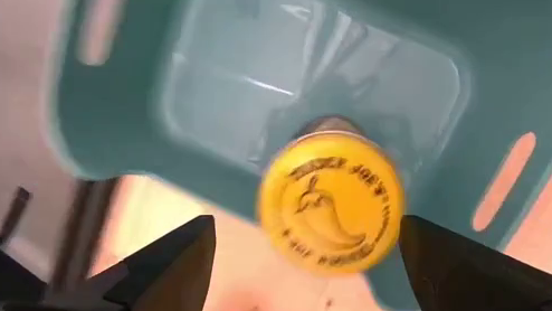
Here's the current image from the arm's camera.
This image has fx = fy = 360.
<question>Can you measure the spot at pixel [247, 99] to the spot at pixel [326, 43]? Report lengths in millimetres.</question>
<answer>It comes to 57 millimetres.</answer>
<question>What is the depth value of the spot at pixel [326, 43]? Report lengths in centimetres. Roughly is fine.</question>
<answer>Looks like 21 centimetres.</answer>
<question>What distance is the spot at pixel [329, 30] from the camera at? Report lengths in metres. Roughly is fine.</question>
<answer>Roughly 0.21 metres from the viewpoint.</answer>
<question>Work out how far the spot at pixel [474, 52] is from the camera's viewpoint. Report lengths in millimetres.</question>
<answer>196 millimetres or so.</answer>
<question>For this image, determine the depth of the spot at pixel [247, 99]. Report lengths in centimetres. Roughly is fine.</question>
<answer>Its depth is about 23 centimetres.</answer>
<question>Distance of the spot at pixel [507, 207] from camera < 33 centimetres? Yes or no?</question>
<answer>yes</answer>
